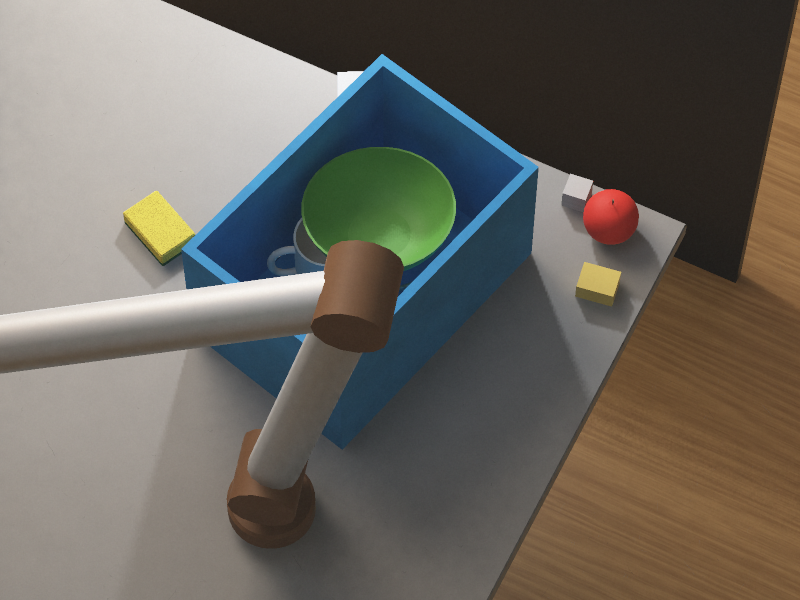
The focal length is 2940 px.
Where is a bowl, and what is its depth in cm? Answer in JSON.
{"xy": [380, 203], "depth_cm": 379.7}
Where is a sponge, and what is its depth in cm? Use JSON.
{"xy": [158, 227], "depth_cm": 386.8}
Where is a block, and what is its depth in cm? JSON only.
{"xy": [598, 284], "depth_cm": 382.8}
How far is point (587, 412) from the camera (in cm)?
377.2
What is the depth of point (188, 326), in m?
3.19
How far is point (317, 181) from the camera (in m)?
3.76
